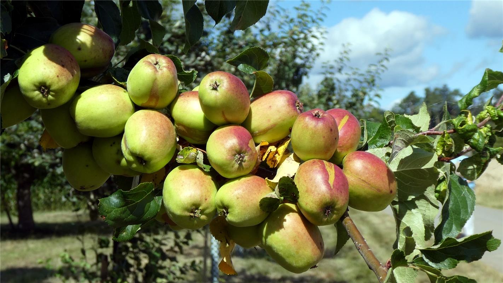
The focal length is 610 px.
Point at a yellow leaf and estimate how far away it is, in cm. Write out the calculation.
Position in the image: (285, 168)
Opposite edges: (269, 186), (296, 156)
Span in pixels = sqrt((296 - 269)^2 + (186 - 156)^2) = 40 px
True span ≈ 4.7 cm
Distance from the camera = focal length * true span / span in pixels = 610 * 4.7 / 40 = 71.7 cm
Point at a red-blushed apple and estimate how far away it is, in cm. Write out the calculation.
Position in the image: (321, 191)
Opposite edges: (314, 159), (329, 224)
Span in pixels = sqrt((329 - 314)^2 + (224 - 159)^2) = 67 px
True span ≈ 7.1 cm
Distance from the camera = focal length * true span / span in pixels = 610 * 7.1 / 67 = 64.6 cm
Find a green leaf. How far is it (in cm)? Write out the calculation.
Position in the image: (455, 209)
Opposite edges: (441, 242), (464, 180)
Span in pixels = sqrt((464 - 441)^2 + (242 - 180)^2) = 66 px
True span ≈ 7.4 cm
Distance from the camera = focal length * true span / span in pixels = 610 * 7.4 / 66 = 68.4 cm
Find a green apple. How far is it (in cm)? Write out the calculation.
Position in the image: (292, 239)
Opposite edges: (271, 212), (312, 266)
Span in pixels = sqrt((312 - 271)^2 + (266 - 212)^2) = 68 px
True span ≈ 7.5 cm
Distance from the camera = focal length * true span / span in pixels = 610 * 7.5 / 68 = 67.3 cm
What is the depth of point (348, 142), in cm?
69.8
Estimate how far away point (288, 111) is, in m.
0.703
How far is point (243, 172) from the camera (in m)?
0.680
